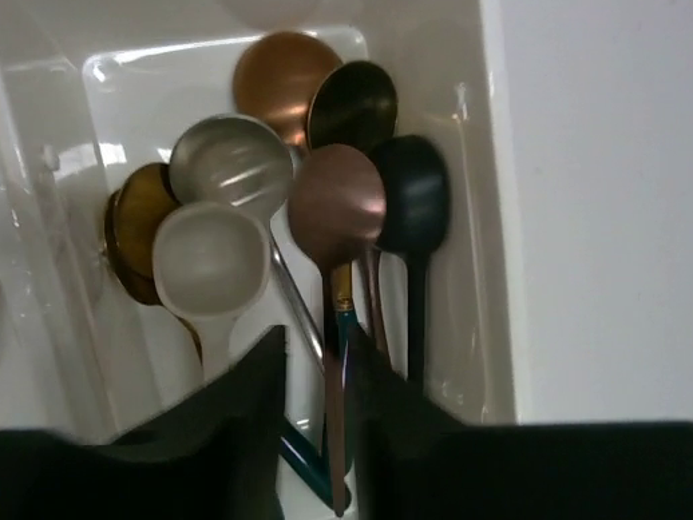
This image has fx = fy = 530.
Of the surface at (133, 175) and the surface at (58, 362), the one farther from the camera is the surface at (133, 175).
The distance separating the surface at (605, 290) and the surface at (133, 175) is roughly 25.4 centimeters.
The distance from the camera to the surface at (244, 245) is 20.6 centimeters.
